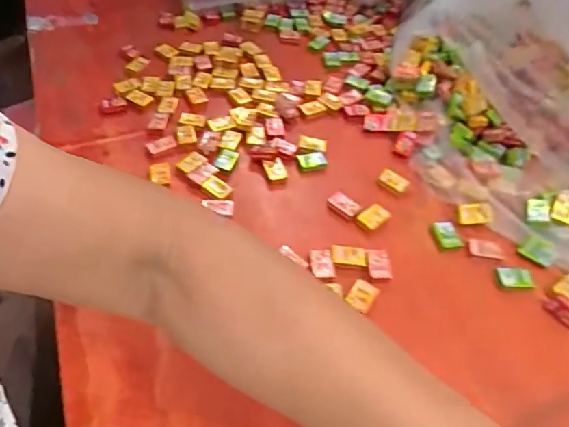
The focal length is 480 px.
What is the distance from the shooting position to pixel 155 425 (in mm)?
292

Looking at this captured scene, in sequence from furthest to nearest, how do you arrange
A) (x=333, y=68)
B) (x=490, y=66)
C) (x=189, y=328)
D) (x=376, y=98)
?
1. (x=333, y=68)
2. (x=376, y=98)
3. (x=490, y=66)
4. (x=189, y=328)

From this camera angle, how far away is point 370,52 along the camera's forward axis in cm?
55.1

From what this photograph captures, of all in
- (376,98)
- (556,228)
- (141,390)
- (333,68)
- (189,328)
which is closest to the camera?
(189,328)

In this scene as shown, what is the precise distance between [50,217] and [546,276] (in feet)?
1.19

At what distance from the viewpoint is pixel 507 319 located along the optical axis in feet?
1.20

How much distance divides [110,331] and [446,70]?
401 millimetres

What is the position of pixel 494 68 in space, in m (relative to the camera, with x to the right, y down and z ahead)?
(0.191, -0.133, 0.448)

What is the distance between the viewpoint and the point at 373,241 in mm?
392

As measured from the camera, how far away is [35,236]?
19.2 cm

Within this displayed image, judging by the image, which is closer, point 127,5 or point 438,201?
point 438,201

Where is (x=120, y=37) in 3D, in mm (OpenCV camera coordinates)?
(-189, -202, 538)

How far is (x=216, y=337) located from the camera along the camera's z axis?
0.23 m

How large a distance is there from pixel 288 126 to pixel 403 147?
0.361ft

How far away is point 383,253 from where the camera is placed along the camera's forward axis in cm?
37.9

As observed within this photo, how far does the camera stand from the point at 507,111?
0.49 m

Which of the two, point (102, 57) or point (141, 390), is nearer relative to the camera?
point (141, 390)

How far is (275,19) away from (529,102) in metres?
0.29

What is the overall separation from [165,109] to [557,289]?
372mm

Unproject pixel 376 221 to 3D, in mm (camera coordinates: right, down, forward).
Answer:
(76, 7, 400)

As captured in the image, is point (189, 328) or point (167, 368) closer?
point (189, 328)

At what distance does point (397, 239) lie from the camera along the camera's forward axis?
0.40 meters

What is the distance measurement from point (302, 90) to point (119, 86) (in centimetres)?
19.0
